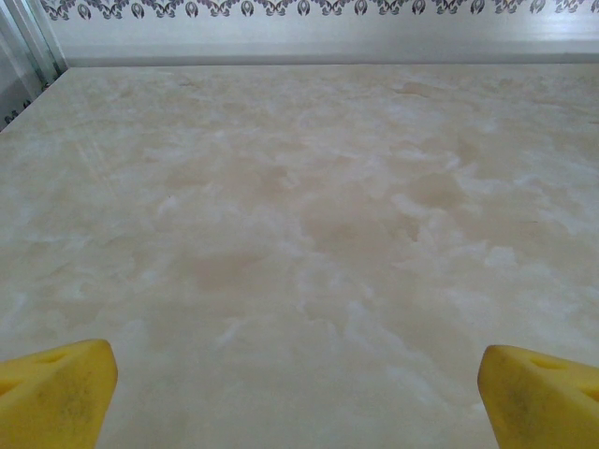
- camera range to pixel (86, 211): 24.3 cm
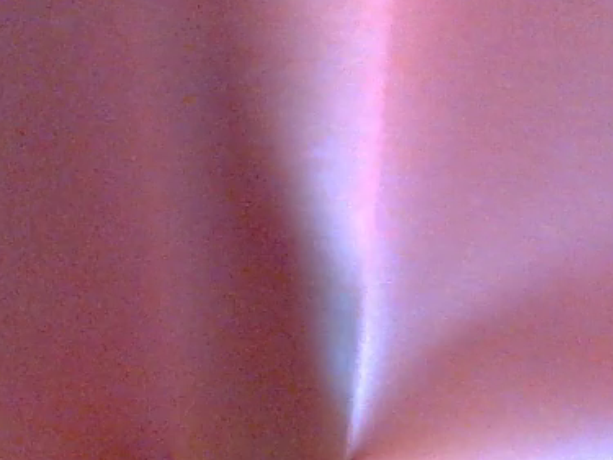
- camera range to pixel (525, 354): 9.4 cm
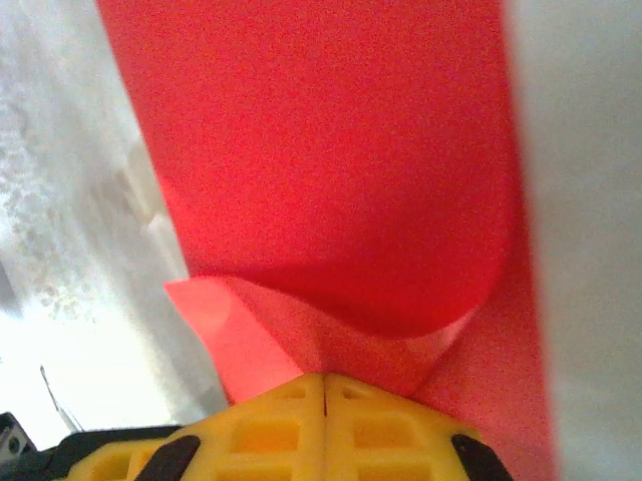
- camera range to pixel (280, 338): 9.8 cm
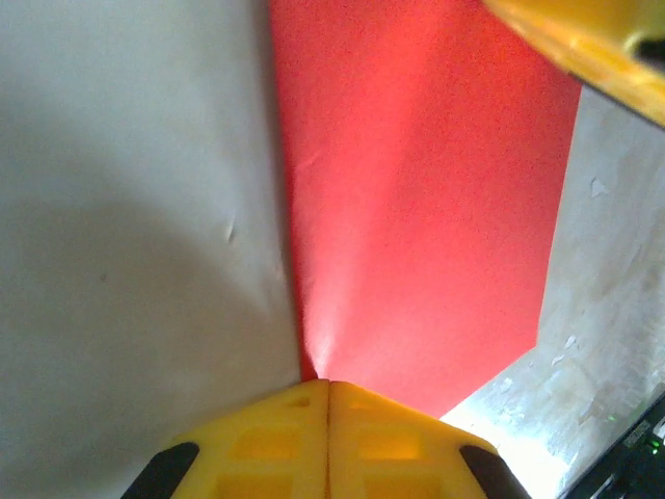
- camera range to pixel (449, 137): 9.0 cm
